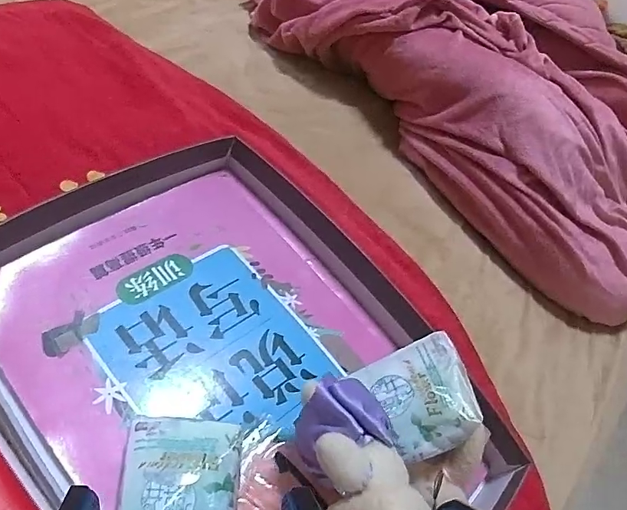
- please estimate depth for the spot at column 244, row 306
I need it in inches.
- 11.0 in
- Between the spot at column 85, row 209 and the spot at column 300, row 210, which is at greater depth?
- the spot at column 300, row 210
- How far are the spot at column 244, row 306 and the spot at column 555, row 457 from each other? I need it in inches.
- 10.9 in
